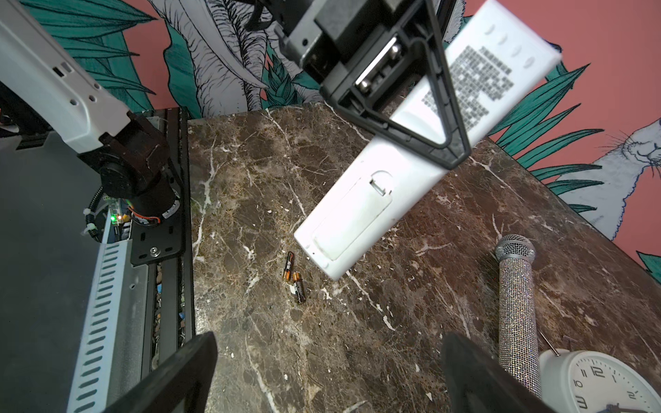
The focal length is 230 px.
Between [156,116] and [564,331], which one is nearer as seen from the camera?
[564,331]

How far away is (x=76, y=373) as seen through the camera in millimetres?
261

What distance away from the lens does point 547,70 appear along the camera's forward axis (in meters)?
0.123

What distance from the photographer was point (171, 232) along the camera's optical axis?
37.6 centimetres

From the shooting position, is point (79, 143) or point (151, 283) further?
point (151, 283)

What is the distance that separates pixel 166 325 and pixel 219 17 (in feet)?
1.867

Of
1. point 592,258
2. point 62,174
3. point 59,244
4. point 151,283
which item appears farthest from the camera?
point 62,174

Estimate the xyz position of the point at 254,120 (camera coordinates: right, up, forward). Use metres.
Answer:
(-0.193, 0.202, 0.592)

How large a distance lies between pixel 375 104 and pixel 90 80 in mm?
293

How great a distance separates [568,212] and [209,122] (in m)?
0.806

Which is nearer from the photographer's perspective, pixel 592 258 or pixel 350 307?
pixel 350 307

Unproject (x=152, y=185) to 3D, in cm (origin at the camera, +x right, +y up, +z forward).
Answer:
(-26.3, 2.8, 34.2)

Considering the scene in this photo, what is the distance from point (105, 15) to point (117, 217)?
1.207 ft

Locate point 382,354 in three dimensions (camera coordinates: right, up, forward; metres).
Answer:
(0.067, -0.181, 0.299)

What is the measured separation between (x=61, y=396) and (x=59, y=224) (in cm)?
25.9

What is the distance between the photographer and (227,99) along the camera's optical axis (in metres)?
0.634

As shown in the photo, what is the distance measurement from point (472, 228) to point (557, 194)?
0.903ft

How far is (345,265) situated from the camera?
6.63 inches

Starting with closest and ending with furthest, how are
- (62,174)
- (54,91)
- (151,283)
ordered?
(54,91) → (151,283) → (62,174)

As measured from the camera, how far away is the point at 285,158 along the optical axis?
0.512 meters

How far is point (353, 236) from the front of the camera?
16.1 centimetres

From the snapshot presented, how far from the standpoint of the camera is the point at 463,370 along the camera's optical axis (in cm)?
7.7

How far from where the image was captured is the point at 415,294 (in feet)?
1.147
